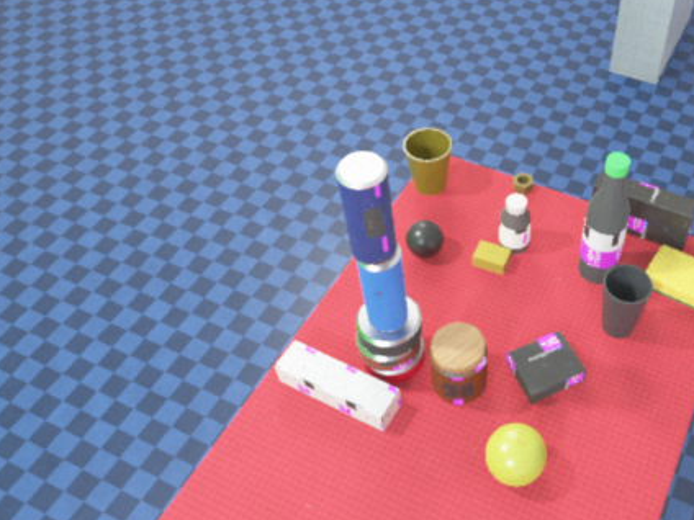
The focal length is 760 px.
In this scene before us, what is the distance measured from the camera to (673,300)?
3.500 ft

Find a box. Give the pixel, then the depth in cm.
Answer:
(545,367), 100.2 cm

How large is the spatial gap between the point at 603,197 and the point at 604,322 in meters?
0.183

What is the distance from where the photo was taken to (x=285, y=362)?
1052mm

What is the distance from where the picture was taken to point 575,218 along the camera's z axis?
1.192m

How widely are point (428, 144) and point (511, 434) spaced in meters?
0.535

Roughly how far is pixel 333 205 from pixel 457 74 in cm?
71.7

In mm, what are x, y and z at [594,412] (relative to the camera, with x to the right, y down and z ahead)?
(328, 205, 978)

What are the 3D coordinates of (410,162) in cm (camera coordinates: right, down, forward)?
(10.1, -15.5, 121.4)

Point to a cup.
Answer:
[428,147]

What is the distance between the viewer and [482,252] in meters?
1.145

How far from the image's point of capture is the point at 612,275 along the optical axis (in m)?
1.008

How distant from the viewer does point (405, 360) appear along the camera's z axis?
1008 millimetres

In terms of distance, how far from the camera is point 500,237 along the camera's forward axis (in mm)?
1162

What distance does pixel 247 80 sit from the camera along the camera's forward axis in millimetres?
2716

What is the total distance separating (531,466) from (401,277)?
275 mm
